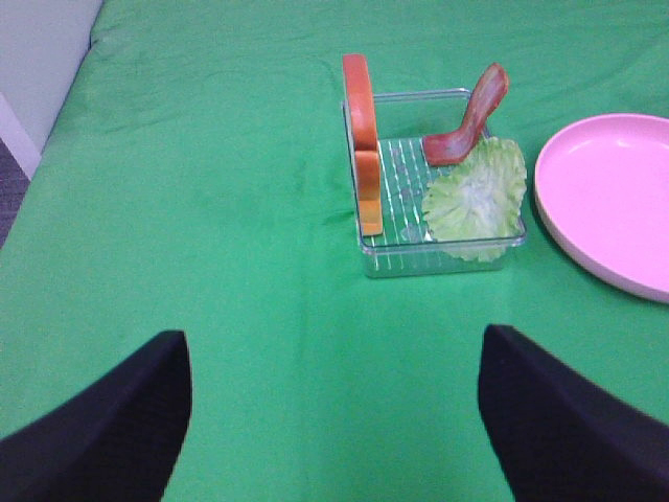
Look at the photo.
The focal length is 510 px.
Q: gap between jaw tips and the lettuce leaf in metres?
A: The lettuce leaf is located 0.375 metres from the end effector's fingertips.
